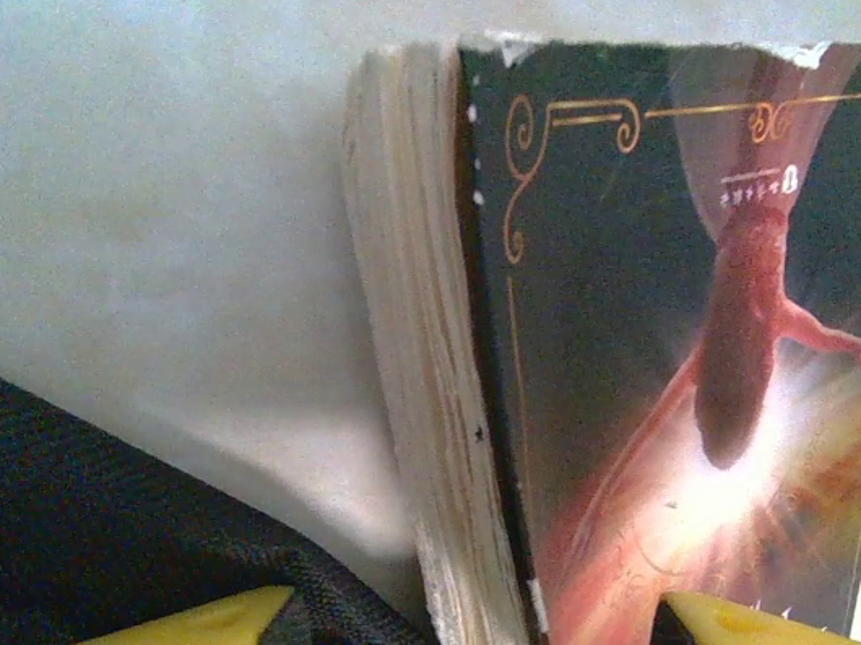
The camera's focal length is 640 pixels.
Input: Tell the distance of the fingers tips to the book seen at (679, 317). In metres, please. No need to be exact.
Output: Approx. 0.06 m.
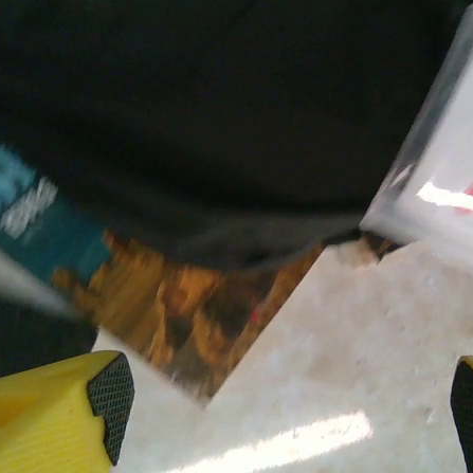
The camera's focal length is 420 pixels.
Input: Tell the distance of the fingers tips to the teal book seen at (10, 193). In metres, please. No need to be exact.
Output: Approx. 0.24 m.
